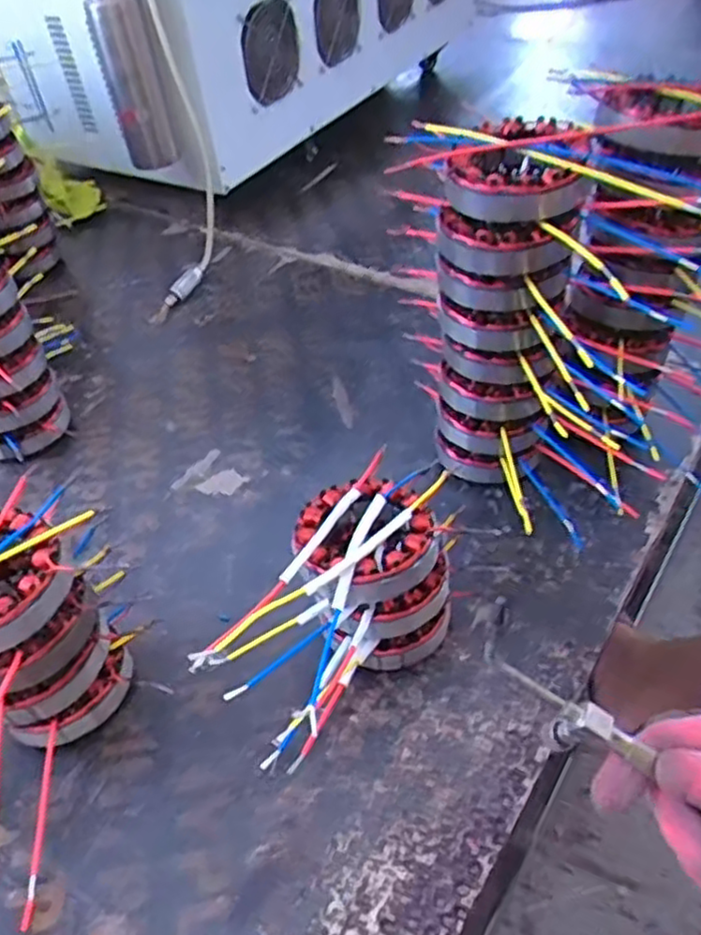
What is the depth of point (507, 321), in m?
0.491
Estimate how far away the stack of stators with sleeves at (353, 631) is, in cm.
45.5
